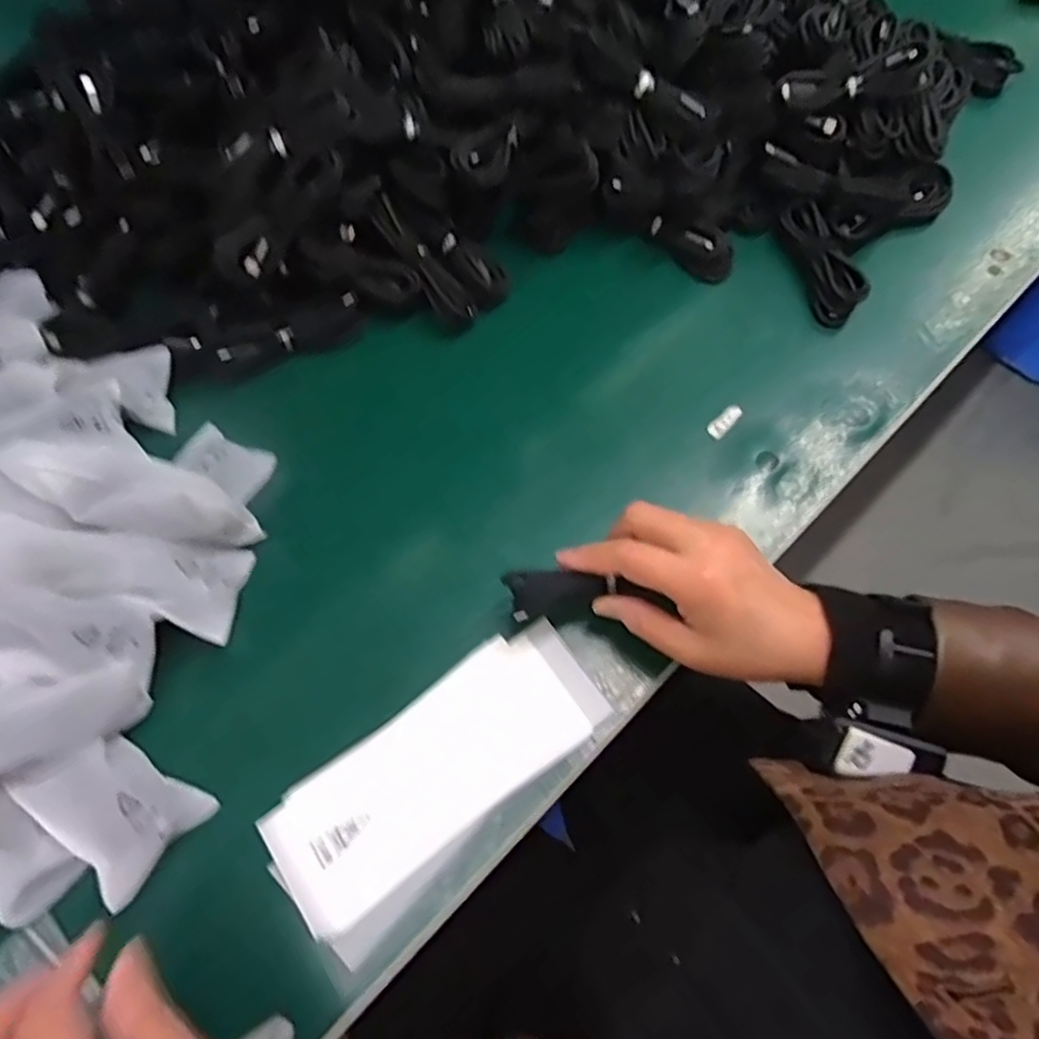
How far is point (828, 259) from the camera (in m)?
0.483
